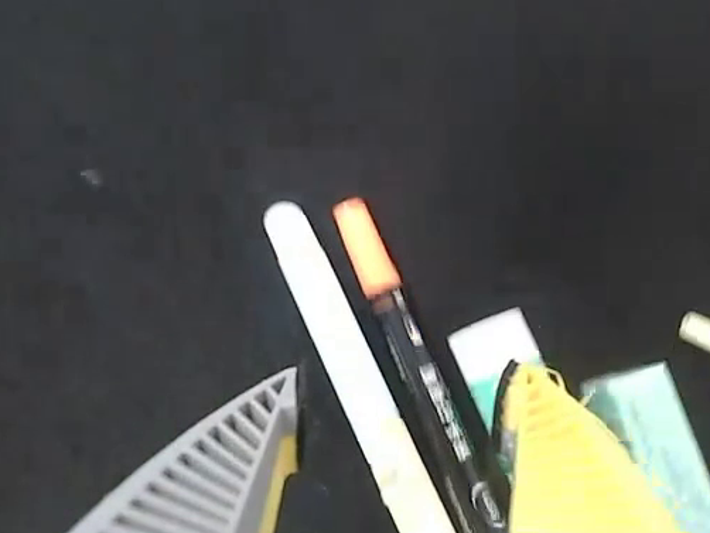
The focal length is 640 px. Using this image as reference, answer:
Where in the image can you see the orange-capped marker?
(417, 379)

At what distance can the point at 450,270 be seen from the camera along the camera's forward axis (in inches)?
7.33

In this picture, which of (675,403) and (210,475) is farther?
(675,403)

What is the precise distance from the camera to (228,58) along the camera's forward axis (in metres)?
0.20

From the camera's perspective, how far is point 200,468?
0.10 meters

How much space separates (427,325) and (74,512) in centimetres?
10.3

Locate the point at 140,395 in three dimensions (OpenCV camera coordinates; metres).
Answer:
(-0.057, 0.034, 0.170)

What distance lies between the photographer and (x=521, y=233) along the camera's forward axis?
0.628 ft

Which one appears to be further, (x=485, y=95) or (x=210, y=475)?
(x=485, y=95)

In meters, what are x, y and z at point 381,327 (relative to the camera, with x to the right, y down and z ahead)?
(0.007, 0.017, 0.179)

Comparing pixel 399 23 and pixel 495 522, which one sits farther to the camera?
pixel 399 23

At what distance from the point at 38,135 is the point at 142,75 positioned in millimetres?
35

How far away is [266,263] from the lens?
18.3cm

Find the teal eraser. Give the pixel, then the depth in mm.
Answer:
(655, 437), 173 mm

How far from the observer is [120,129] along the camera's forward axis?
0.627ft

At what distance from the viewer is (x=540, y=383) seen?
5.05 inches

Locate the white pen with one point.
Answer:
(355,373)

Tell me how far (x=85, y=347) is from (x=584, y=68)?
0.17m

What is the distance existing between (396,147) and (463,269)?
4.3 centimetres

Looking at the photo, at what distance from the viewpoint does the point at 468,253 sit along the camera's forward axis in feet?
0.62
